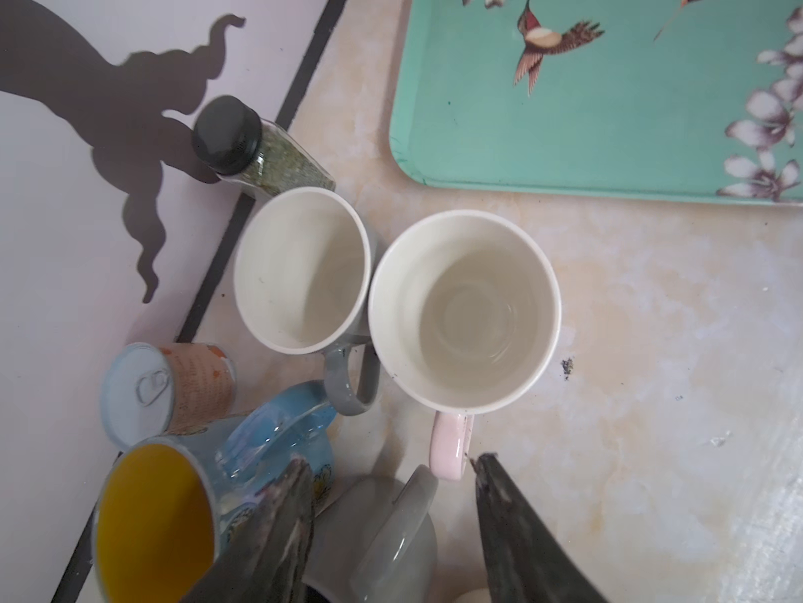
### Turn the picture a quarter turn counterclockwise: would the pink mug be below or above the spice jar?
above

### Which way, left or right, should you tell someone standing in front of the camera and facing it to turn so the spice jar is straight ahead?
right

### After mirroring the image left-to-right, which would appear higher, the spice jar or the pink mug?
the spice jar

